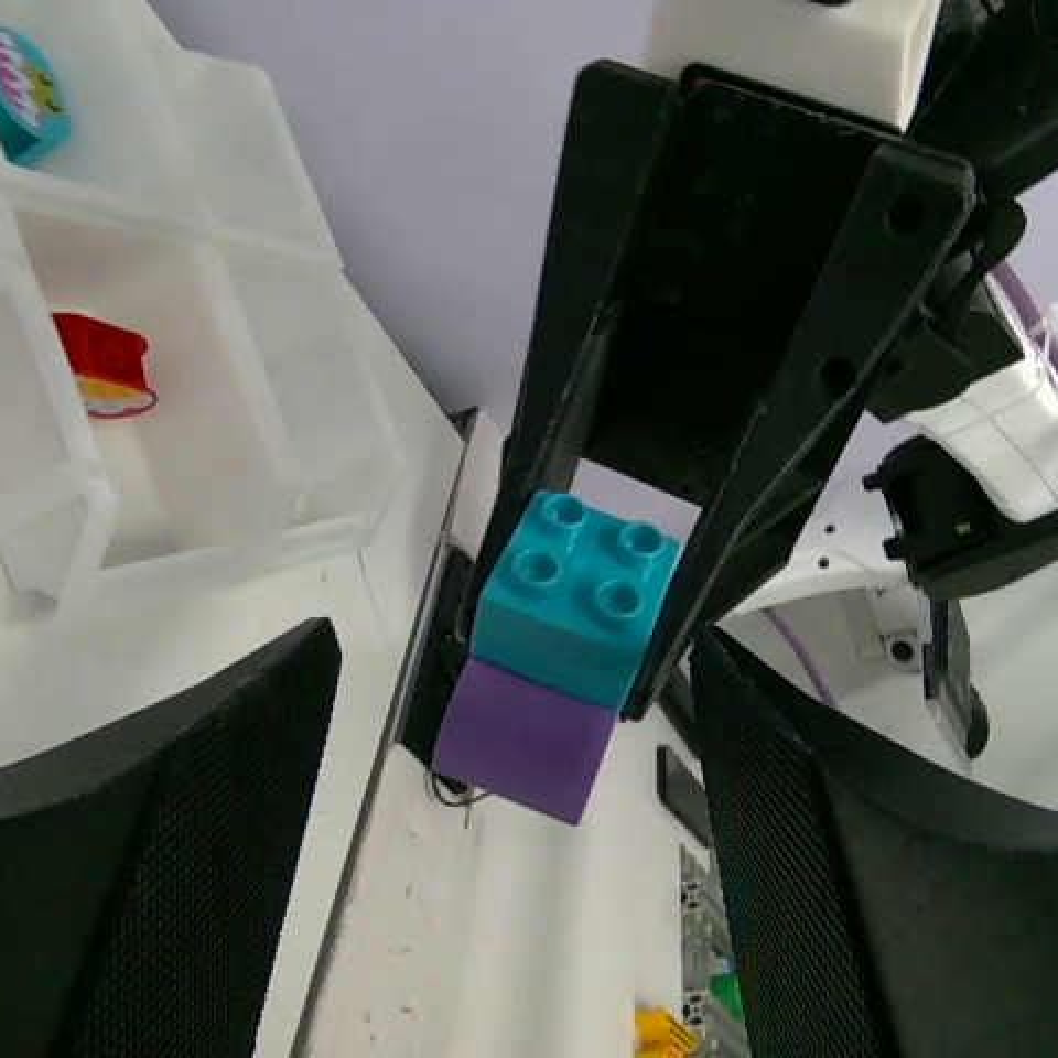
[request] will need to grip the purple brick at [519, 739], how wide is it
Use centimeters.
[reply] 3.1 cm
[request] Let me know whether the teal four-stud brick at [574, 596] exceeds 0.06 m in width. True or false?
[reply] false
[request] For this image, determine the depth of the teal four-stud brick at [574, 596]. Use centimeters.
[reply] 15.8 cm
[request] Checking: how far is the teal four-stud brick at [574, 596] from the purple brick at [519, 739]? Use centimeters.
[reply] 3.0 cm
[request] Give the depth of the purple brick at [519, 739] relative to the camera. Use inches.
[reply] 6.5 in
